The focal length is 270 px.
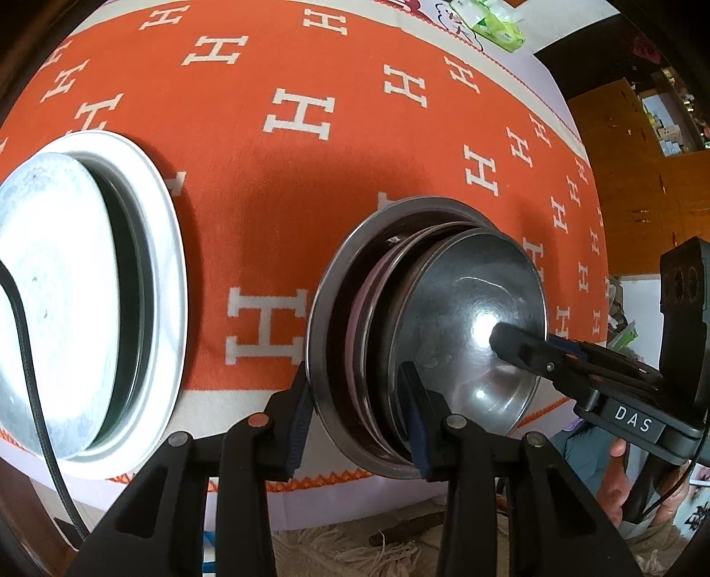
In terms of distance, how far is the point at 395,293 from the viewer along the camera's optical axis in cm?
9.4

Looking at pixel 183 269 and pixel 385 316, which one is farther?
pixel 183 269

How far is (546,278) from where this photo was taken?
0.854ft

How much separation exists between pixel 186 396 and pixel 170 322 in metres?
0.048

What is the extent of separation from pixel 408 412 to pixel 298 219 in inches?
4.85

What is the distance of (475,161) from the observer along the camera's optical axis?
0.716ft

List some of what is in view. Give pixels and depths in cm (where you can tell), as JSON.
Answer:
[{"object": "fringed rug", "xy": [364, 551]}, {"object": "orange H-patterned cloth", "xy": [275, 199], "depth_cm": 15.1}, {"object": "black cable", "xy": [26, 355]}, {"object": "top bowl", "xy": [456, 318], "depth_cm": 14.1}, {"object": "green tissue pack", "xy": [496, 26]}]

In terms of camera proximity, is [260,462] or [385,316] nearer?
[260,462]

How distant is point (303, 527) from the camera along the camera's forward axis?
0.153 meters

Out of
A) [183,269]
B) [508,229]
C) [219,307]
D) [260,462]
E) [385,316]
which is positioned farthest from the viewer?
[508,229]

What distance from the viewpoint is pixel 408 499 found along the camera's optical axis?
18.6 centimetres

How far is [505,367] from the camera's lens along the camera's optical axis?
14.3cm

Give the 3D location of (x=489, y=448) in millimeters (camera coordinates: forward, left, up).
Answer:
(61, -38, -41)

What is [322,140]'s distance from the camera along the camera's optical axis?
0.163 m

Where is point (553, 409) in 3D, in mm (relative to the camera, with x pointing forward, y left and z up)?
(276, -272, -148)

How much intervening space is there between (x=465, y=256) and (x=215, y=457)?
13.4cm

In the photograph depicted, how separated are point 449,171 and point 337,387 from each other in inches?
7.78

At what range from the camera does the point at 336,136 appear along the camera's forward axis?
166 millimetres
